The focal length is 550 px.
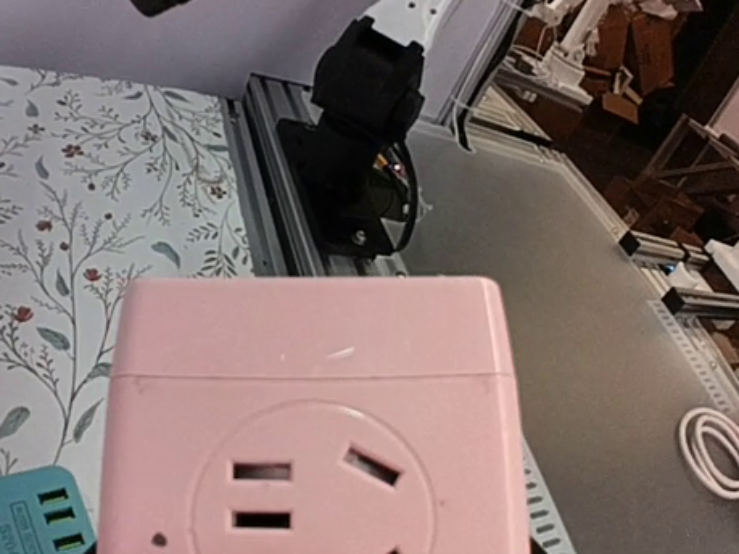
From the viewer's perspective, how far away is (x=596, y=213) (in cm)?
78.2

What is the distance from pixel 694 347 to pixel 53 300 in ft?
2.27

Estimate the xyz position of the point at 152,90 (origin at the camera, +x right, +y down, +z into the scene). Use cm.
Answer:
(-22.3, -19.4, 51.6)

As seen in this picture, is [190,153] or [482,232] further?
[482,232]

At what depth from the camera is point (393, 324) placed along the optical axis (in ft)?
0.25

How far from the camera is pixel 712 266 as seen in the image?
2.705 feet

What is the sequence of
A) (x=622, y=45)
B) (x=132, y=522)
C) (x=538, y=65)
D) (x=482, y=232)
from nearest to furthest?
1. (x=132, y=522)
2. (x=482, y=232)
3. (x=538, y=65)
4. (x=622, y=45)

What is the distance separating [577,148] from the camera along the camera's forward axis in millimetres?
3530

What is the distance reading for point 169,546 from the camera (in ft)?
0.20

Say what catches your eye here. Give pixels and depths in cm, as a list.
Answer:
- teal power strip (29,530): 17.7 cm
- pink cube adapter (309,511): 6.5 cm

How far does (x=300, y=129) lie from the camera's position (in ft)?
1.79

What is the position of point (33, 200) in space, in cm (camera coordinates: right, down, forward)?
(-24.2, -5.5, 34.2)

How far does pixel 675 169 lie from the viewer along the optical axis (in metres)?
3.17

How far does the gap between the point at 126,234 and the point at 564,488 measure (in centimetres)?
36.1

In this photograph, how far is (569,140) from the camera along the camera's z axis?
3520 mm

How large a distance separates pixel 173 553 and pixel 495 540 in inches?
1.62

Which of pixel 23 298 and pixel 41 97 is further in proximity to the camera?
pixel 41 97

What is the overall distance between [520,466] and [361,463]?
0.02 m
